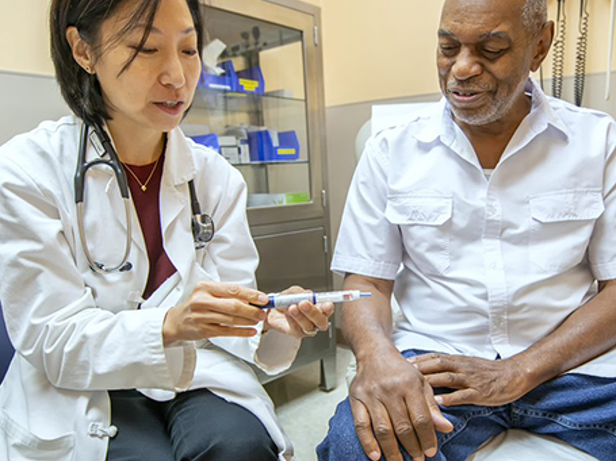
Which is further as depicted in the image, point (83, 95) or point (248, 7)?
point (248, 7)

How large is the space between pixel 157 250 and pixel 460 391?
647 mm

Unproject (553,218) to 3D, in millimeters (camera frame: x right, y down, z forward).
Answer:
(519, -26, 969)

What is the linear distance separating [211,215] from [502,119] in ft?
2.29

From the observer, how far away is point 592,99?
5.57ft

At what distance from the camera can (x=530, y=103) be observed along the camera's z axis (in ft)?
3.55

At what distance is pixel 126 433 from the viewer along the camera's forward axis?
2.72 ft

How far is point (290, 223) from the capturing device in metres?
1.93

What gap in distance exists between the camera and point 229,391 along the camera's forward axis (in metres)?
0.89

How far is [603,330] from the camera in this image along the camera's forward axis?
3.00ft

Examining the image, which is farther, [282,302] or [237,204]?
[237,204]

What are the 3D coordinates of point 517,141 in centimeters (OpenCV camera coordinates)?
(46, -20, 101)

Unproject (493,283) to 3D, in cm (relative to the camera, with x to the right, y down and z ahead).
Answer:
(39, 11, 96)

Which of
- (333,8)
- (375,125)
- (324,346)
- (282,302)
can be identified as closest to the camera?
(282,302)

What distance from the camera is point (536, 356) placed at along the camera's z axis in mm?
882

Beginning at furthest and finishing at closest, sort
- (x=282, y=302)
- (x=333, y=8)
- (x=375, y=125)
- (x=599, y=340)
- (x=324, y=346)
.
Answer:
1. (x=333, y=8)
2. (x=324, y=346)
3. (x=375, y=125)
4. (x=599, y=340)
5. (x=282, y=302)

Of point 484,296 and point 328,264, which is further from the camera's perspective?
point 328,264

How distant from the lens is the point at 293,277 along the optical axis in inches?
76.8

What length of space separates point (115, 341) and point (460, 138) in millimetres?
809

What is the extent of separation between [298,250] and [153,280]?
1.03 m

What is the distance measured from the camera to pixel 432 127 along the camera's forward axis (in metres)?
1.08

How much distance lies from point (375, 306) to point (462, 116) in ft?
1.49

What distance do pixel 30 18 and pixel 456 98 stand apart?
140cm
